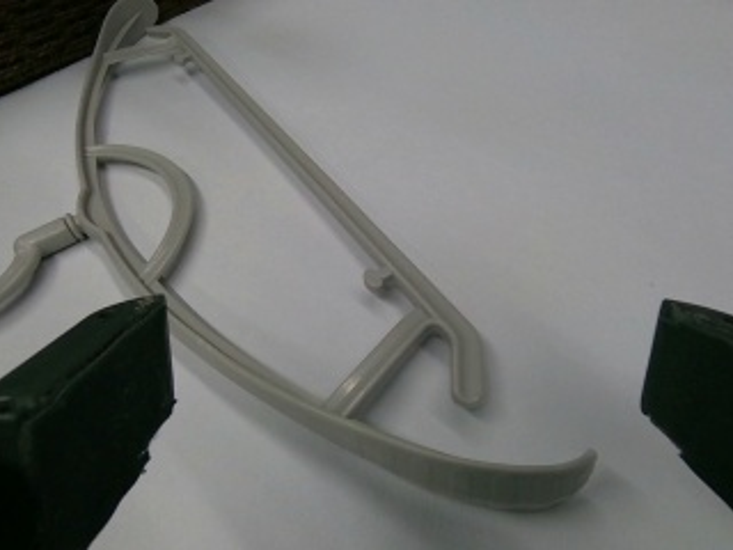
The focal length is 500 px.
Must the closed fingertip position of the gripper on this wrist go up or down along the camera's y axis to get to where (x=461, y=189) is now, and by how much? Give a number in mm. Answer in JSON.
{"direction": "up", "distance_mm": 46}

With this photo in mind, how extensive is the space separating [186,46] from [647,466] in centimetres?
35.5

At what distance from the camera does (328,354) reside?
180 mm

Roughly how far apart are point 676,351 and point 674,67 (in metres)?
0.259

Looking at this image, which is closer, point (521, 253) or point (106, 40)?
point (521, 253)

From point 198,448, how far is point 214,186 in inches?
5.31

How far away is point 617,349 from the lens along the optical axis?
0.170 metres

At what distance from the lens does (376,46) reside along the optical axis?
0.325m

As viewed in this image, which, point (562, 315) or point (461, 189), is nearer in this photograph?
point (562, 315)

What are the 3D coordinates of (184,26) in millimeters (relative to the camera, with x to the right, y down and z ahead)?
(-140, -191, 378)

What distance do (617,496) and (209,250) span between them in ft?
0.579

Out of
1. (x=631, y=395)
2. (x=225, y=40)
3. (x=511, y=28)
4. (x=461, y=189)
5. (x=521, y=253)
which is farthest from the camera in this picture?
(x=225, y=40)

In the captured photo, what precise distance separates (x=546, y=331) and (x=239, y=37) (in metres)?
0.305

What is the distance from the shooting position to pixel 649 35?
0.983ft

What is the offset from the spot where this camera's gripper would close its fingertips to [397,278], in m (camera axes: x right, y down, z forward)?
(0.005, -0.005, 0.081)

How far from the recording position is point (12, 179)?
0.269 m

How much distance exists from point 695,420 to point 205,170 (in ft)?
0.778

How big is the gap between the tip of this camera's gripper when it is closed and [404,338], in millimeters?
63

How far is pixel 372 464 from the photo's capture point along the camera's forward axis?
150 mm

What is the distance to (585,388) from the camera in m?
0.162

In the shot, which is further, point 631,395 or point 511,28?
point 511,28

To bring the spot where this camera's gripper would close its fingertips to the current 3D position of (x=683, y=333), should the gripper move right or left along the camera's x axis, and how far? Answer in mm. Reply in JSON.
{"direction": "right", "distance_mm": 44}

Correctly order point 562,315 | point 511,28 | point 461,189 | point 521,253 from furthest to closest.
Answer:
point 511,28, point 461,189, point 521,253, point 562,315

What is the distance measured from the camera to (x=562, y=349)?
0.172m

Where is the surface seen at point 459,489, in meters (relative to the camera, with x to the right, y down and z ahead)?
(0.025, 0.059, 0.137)

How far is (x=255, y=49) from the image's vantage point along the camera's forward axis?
341 millimetres

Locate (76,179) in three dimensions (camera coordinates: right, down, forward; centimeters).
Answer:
(-15.6, -5.1, 26.4)
